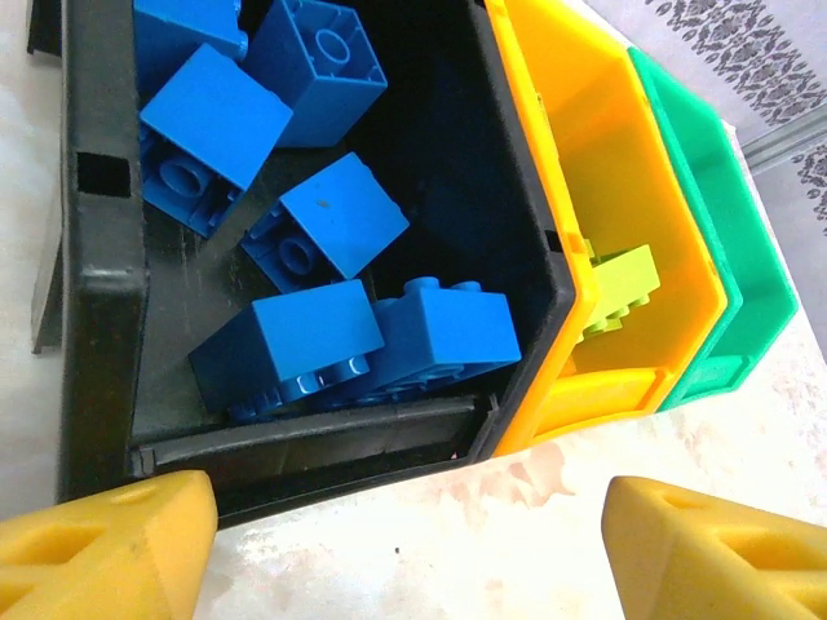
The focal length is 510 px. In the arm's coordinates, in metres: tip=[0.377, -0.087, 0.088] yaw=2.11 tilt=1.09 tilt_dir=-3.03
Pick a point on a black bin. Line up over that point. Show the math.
Black bin: at (97, 257)
Where the gripper would land: (298, 517)
Gap right in the image: about -0.059 m
Gap up in the image: about 0.024 m
Image right, in the arm's axes = (cos(yaw), sin(yaw)) = (cos(2.11), sin(2.11)) = (-0.513, 0.858)
Image up, in the arm's axes = (-sin(yaw), cos(yaw)) = (-0.858, -0.513)
Move = gap right * image right + gap up * image up = -0.059 * (-0.513, 0.858) + 0.024 * (-0.858, -0.513) = (0.010, -0.063) m
New position = tip + move = (0.377, -0.087) + (0.010, -0.063) = (0.387, -0.150) m
Length of the move = sqrt(0.010^2 + (-0.063)^2) = 0.064 m
Lined up already (within 0.02 m)? 0.064 >= 0.02, so no
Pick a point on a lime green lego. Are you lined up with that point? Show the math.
Lime green lego: at (618, 287)
Where the gripper would land: (298, 517)
Gap right in the image: about 0.108 m
Gap up in the image: about 0.088 m
Image right, in the arm's axes = (cos(yaw), sin(yaw)) = (cos(2.11), sin(2.11)) = (-0.513, 0.858)
Image up, in the arm's axes = (-sin(yaw), cos(yaw)) = (-0.858, -0.513)
Move = gap right * image right + gap up * image up = 0.108 * (-0.513, 0.858) + 0.088 * (-0.858, -0.513) = (-0.131, 0.048) m
New position = tip + move = (0.377, -0.087) + (-0.131, 0.048) = (0.246, -0.039) m
Length of the move = sqrt((-0.131)^2 + 0.048^2) = 0.140 m
Lined up (within 0.02 m)? 0.140 >= 0.02, so no
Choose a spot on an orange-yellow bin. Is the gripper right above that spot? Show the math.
Orange-yellow bin: at (556, 156)
Where the gripper would land: (298, 517)
Gap right in the image: about 0.047 m
Gap up in the image: about 0.105 m
Image right, in the arm's axes = (cos(yaw), sin(yaw)) = (cos(2.11), sin(2.11)) = (-0.513, 0.858)
Image up, in the arm's axes = (-sin(yaw), cos(yaw)) = (-0.858, -0.513)
Move = gap right * image right + gap up * image up = 0.047 * (-0.513, 0.858) + 0.105 * (-0.858, -0.513) = (-0.114, -0.014) m
New position = tip + move = (0.377, -0.087) + (-0.114, -0.014) = (0.263, -0.101) m
Length of the move = sqrt((-0.114)^2 + (-0.014)^2) = 0.115 m
Lined up (within 0.02 m)? 0.115 >= 0.02, so no
